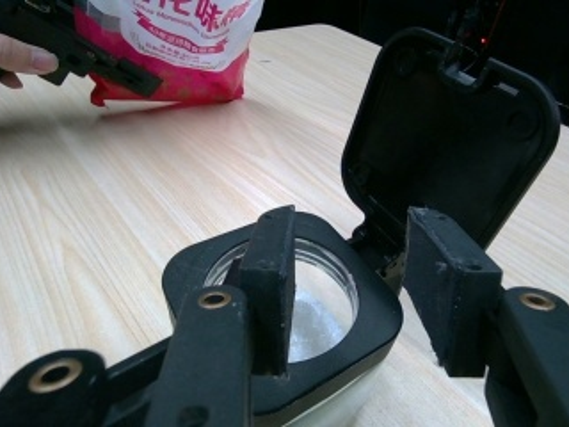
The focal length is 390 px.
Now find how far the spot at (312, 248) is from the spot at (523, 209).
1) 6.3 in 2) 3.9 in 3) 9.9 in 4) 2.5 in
3) 9.9 in
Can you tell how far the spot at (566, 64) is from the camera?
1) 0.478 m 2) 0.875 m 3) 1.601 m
3) 1.601 m
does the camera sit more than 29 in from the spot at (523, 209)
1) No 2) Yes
1) No
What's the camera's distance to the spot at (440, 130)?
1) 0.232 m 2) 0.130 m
2) 0.130 m
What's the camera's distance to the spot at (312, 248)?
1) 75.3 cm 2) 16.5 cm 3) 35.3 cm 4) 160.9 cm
2) 16.5 cm
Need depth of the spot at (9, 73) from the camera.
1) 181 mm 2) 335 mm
2) 335 mm
